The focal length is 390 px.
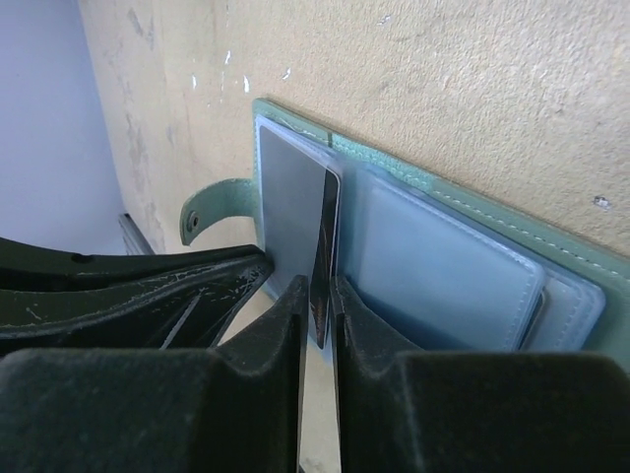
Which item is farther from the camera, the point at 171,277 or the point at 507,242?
the point at 171,277

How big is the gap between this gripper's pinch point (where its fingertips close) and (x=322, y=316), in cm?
1.8

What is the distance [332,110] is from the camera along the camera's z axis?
0.436 ft

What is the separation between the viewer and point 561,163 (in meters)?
0.078

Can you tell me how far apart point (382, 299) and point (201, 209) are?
3.82 inches

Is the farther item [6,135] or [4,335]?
[6,135]

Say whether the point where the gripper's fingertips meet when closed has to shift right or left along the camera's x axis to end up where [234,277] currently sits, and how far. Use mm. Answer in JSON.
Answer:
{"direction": "left", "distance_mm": 39}

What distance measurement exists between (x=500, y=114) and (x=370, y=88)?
43 millimetres

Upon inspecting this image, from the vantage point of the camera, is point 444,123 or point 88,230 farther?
point 88,230

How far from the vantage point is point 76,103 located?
554 millimetres

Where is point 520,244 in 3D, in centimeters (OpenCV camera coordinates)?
(4.5, 0.1, 8.8)

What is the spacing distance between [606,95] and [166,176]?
33.6cm

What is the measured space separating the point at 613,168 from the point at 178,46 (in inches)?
9.67

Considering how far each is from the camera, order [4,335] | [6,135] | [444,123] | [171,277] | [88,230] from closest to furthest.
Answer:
1. [444,123]
2. [4,335]
3. [171,277]
4. [6,135]
5. [88,230]

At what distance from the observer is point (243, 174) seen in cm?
20.8

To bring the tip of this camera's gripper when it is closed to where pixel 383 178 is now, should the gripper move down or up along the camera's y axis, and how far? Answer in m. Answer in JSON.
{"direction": "up", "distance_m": 0.035}

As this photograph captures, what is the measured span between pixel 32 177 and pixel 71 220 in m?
0.082

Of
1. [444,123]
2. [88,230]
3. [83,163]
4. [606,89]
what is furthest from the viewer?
[88,230]

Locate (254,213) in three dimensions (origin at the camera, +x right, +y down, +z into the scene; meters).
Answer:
(-0.034, -0.014, 0.195)

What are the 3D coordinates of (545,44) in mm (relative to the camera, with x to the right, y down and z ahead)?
(44, -38, 75)

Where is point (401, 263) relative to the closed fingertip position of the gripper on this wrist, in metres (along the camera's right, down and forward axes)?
(0.024, -0.009, -0.036)

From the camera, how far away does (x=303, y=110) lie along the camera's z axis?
147 mm

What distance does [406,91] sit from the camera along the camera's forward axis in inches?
4.15

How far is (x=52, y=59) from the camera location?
0.520 meters

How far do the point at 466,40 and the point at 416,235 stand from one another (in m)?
0.048

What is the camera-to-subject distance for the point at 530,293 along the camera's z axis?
81 millimetres

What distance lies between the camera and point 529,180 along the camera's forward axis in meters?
0.084
